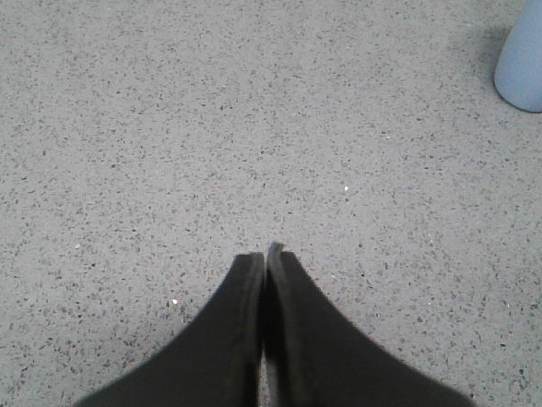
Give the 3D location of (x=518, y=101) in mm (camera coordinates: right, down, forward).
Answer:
(189, -79, 348)

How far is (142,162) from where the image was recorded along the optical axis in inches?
12.21

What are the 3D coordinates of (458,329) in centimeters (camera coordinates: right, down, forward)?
(11.0, 7.3, 27.4)

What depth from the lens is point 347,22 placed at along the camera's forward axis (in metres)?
0.387

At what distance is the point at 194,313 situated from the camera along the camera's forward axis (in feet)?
0.877

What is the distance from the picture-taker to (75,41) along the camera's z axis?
356 mm

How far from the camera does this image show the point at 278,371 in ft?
0.282

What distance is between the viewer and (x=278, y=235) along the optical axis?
0.293 m

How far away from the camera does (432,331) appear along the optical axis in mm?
272

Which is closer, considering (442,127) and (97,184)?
(97,184)

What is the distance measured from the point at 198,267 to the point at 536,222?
0.226 m

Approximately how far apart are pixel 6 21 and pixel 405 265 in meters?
0.360

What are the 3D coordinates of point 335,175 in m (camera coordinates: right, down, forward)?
(0.045, -0.019, 0.316)

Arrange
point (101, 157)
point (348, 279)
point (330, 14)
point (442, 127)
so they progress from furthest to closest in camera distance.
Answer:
point (330, 14)
point (442, 127)
point (101, 157)
point (348, 279)

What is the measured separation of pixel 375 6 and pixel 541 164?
191 mm

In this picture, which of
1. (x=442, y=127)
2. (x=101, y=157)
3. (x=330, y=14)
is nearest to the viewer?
(x=101, y=157)

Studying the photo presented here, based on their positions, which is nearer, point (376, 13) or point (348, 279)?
point (348, 279)

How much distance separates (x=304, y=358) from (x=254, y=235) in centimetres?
22.1

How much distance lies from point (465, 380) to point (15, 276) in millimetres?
265

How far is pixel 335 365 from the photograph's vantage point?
2.74 inches

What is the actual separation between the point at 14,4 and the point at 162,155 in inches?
7.92

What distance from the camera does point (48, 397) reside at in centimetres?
24.2

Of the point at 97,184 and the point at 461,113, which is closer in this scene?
the point at 97,184
